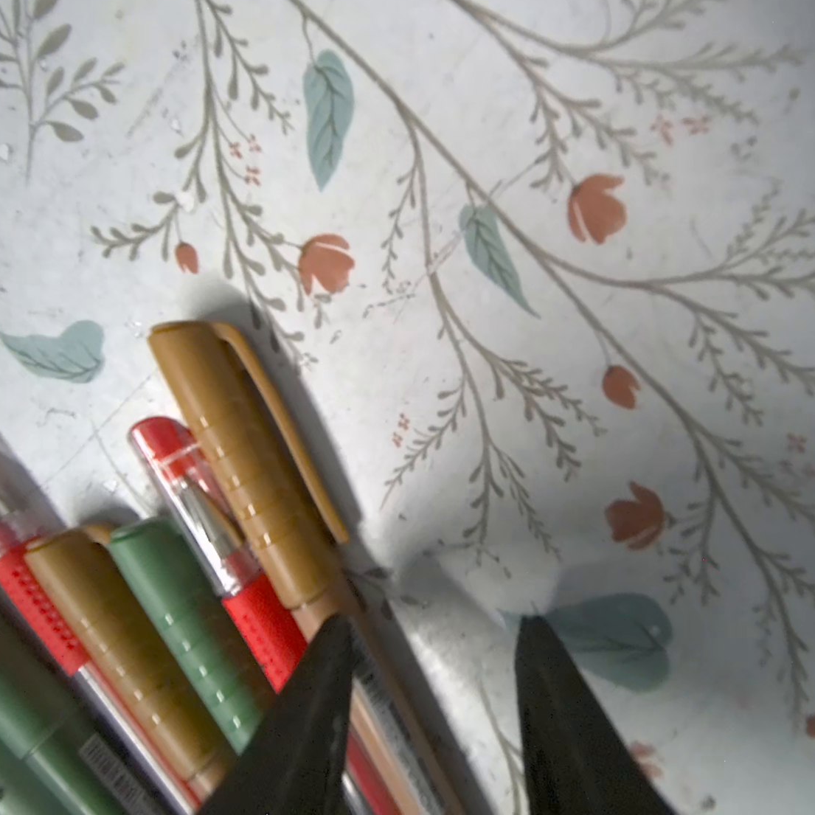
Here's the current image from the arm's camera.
How far to the left or right of where the gripper is pointing is the smooth mustard-brown plastic pen at column 221, row 386? Give it in cm. A rough figure will do. Answer in a sentence.
Answer:
The left-right offset of the smooth mustard-brown plastic pen at column 221, row 386 with respect to the end effector is 4 cm left.
